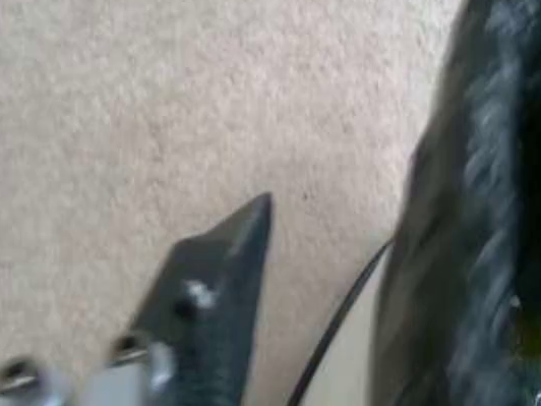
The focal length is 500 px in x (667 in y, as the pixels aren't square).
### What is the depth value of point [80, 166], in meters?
Roughly 0.340 meters from the viewpoint.

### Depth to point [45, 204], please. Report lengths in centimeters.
I'd estimate 32.9 centimeters.

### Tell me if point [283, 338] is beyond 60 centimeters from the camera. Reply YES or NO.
NO

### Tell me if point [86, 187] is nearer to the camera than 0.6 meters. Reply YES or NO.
YES

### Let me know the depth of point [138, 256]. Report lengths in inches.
It's 12.9 inches away.

